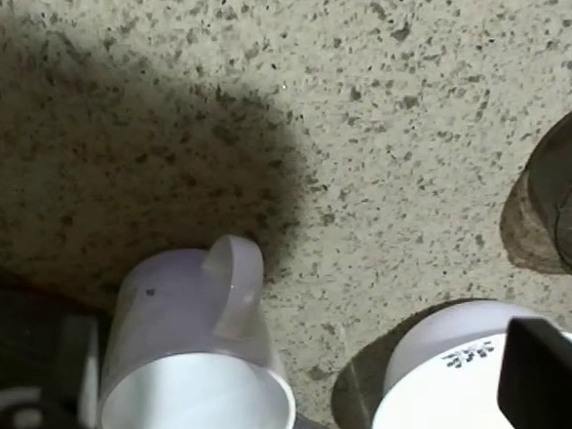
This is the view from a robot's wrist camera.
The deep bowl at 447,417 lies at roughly 502 mm from the camera.
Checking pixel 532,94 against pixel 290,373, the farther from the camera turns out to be pixel 290,373.
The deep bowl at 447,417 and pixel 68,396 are 419 mm apart.
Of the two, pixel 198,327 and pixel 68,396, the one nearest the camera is pixel 68,396.
